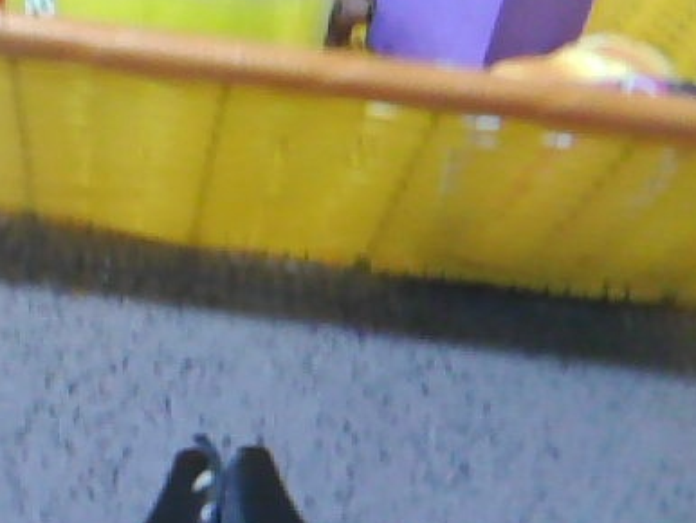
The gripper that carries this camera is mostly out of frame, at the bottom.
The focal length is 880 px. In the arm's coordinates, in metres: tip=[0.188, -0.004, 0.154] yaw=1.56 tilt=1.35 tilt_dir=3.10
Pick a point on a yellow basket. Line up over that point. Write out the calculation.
Yellow basket: pixel (334, 157)
Going straight down, the gripper lands: below the picture
Gap right in the picture: about 0.026 m
Gap up in the picture: about 0.099 m
Picture right, in the arm's axes = (cos(yaw), sin(yaw)) = (cos(1.56), sin(1.56)) = (0.011, 1.000)
Picture up, in the arm's axes = (-sin(yaw), cos(yaw)) = (-1.000, 0.011)
Move = gap right * picture right + gap up * picture up = 0.026 * (0.011, 1.000) + 0.099 * (-1.000, 0.011) = (-0.099, 0.027) m
Target = tip + move = (0.188, -0.004) + (-0.099, 0.027) = (0.089, 0.023) m
Distance to move = sqrt((-0.099)^2 + 0.027^2) = 0.103 m
Lined up already (within 0.02 m)? 0.103 >= 0.02, so no
